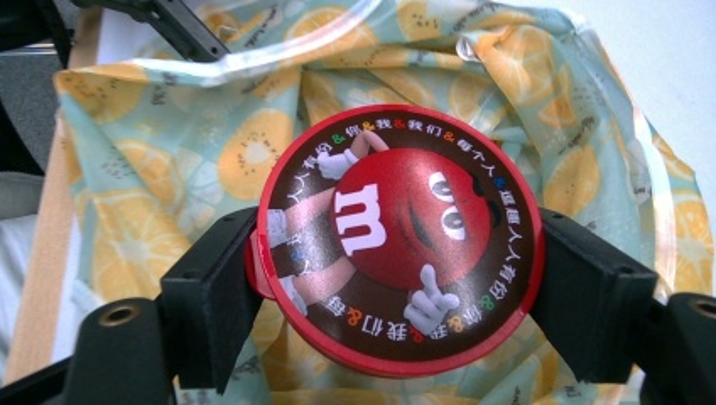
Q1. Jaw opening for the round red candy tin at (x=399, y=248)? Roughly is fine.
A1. approximately 7 cm

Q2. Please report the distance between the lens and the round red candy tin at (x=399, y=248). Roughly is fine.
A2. approximately 8 cm

